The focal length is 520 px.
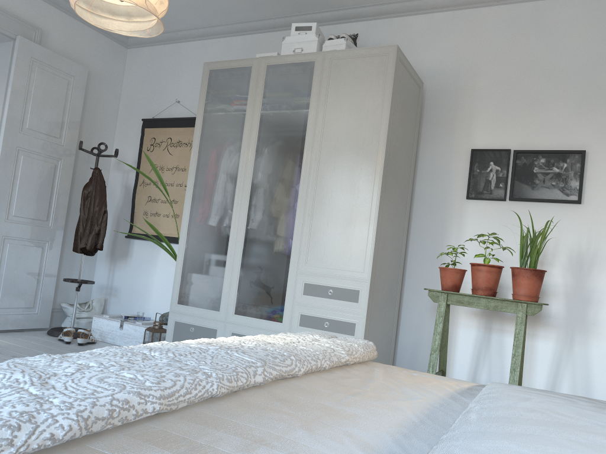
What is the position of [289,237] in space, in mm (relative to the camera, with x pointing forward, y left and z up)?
(5740, 152, -8)

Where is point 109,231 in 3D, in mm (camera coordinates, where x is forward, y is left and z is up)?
(5025, 1850, 50)

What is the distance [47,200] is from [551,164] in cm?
391

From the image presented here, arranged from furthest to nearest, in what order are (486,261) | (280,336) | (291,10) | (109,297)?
(109,297) → (291,10) → (486,261) → (280,336)

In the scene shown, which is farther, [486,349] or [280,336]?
[486,349]

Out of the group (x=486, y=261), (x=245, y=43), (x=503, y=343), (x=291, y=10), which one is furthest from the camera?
(x=245, y=43)

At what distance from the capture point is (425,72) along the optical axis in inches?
148

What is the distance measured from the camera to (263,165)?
6.32m

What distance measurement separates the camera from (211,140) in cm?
652

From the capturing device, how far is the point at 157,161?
4.80 metres

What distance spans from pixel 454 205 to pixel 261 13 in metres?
2.22

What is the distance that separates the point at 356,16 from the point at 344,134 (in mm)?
1362

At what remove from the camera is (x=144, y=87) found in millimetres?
5027

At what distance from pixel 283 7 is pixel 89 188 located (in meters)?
2.19

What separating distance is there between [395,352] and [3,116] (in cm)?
352

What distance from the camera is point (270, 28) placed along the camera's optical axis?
439cm

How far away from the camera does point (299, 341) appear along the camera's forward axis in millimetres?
1422

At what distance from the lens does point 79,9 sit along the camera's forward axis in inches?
74.3

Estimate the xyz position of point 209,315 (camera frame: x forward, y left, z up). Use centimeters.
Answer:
(348, 62, -52)

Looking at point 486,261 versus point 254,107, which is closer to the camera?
point 486,261

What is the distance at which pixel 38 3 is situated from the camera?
433cm

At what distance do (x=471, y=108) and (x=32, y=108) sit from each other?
342cm
